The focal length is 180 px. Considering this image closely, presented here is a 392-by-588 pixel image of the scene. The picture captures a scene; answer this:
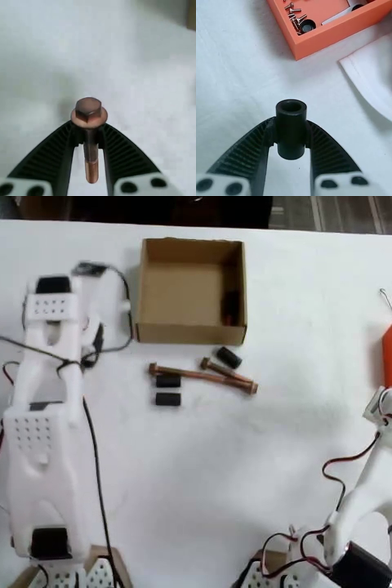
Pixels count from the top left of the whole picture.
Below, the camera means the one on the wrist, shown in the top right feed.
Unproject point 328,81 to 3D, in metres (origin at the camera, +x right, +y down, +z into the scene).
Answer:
(0.037, -0.018, 0.192)

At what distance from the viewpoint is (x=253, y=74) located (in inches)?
7.67

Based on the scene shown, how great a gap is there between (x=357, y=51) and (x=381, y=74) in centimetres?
3.4

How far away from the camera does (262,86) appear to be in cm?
19.4

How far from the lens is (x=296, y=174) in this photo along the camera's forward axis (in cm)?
18.5

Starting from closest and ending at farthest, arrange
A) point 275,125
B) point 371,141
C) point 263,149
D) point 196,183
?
1. point 196,183
2. point 263,149
3. point 275,125
4. point 371,141

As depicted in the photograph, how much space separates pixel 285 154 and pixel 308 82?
0.086 meters

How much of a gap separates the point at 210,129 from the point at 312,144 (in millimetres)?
129

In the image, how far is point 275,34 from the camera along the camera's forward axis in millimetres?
197

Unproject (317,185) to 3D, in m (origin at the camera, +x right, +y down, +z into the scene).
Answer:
(0.009, 0.035, 0.073)

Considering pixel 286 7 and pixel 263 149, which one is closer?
pixel 263 149

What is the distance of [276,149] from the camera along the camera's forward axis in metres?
0.188

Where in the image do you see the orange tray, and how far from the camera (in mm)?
(325,36), 160 mm

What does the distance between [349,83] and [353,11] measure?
0.233 feet

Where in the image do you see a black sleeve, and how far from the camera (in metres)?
(291, 125), 0.118 metres

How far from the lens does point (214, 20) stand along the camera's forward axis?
201 mm

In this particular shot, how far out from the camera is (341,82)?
191mm

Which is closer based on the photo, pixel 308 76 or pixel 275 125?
pixel 275 125

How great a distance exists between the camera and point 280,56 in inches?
7.69

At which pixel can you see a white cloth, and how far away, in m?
(391, 85), 0.187 m
